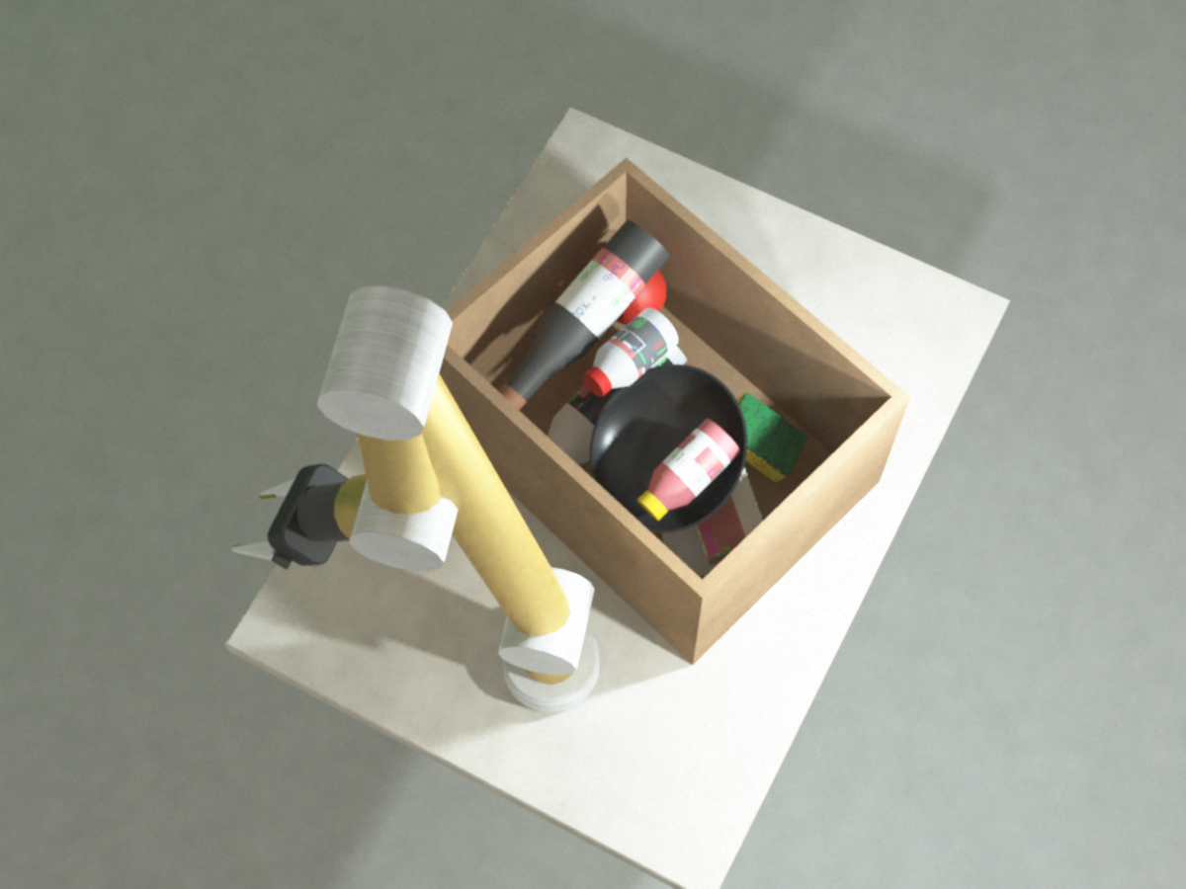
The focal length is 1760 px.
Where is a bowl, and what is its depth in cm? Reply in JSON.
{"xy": [656, 432], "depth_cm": 187.2}
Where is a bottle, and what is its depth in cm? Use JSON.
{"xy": [587, 308], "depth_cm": 182.5}
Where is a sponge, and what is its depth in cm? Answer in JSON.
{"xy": [770, 439], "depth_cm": 192.3}
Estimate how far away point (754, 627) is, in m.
1.895
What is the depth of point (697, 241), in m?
1.858
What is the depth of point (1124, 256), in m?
3.056
